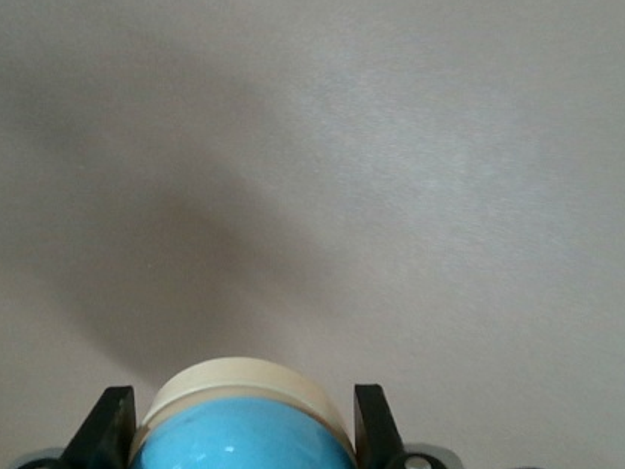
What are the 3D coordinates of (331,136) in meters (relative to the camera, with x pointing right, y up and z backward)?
(0.007, 0.038, -0.221)

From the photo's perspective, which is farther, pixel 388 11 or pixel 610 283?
pixel 610 283

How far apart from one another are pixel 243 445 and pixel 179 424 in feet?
0.053

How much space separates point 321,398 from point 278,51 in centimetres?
12.7

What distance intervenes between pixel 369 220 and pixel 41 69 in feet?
0.452

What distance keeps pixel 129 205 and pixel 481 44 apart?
148 millimetres

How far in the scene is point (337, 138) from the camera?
22.1 centimetres

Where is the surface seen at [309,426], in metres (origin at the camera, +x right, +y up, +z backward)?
(-0.001, -0.044, -0.136)

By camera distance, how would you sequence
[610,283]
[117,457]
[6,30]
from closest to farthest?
[117,457] < [6,30] < [610,283]

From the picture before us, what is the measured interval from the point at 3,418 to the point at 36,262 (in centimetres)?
7.1

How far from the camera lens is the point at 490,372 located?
0.248 m

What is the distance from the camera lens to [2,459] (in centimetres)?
24.3

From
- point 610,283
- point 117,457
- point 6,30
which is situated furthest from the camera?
point 610,283

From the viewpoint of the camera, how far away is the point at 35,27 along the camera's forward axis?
8.02 inches

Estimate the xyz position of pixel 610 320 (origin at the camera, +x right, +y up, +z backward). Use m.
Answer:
(0.123, -0.035, -0.246)

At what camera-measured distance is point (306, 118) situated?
218 millimetres

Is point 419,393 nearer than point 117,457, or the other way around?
point 117,457

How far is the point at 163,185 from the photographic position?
0.724 ft

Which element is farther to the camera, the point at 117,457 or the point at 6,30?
the point at 6,30

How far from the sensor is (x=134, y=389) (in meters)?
0.239

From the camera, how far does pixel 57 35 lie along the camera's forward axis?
20.5 centimetres

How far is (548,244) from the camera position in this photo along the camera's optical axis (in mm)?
236

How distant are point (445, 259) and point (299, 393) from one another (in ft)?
0.365
